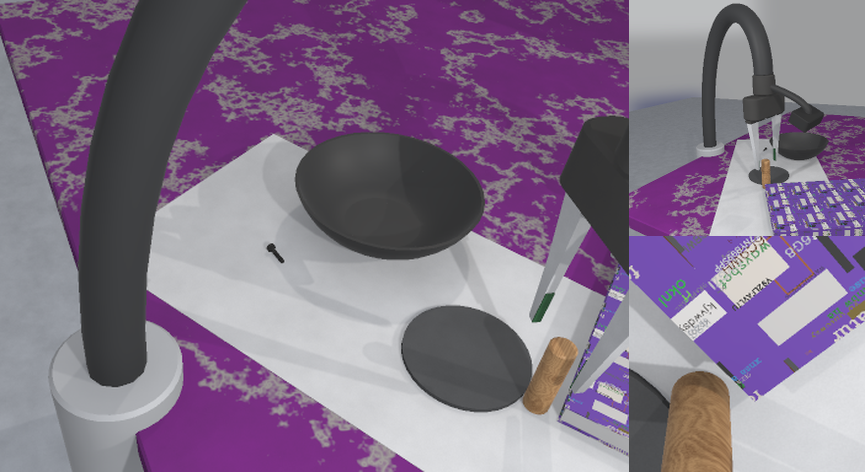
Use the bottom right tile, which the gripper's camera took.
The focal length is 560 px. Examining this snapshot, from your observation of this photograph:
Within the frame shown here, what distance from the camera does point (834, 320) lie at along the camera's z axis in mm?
160

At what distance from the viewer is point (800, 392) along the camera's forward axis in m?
0.191

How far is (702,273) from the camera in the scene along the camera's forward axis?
0.499 ft

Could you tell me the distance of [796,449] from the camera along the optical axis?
0.201 meters
